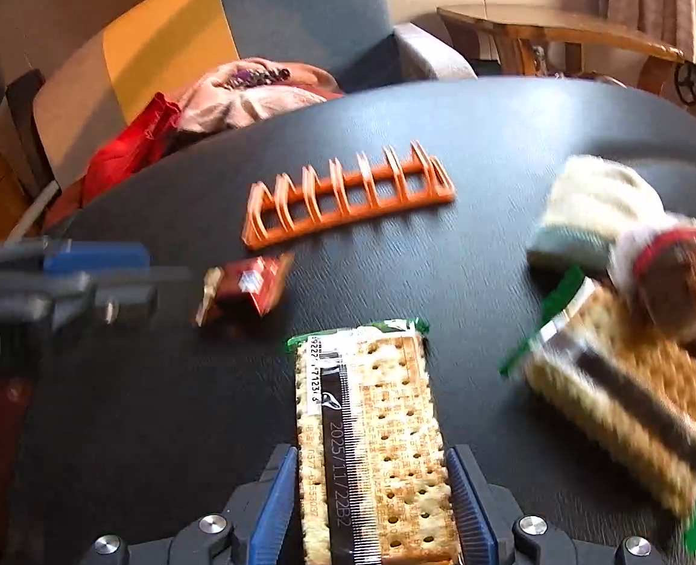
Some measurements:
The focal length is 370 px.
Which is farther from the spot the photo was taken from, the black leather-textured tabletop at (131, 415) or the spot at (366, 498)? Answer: I think the black leather-textured tabletop at (131, 415).
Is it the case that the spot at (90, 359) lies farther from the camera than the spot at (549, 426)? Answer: yes
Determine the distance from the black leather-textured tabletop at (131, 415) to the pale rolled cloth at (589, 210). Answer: Just about 26.0 cm.
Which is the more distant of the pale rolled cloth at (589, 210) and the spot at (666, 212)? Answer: The spot at (666, 212) sits farther back.
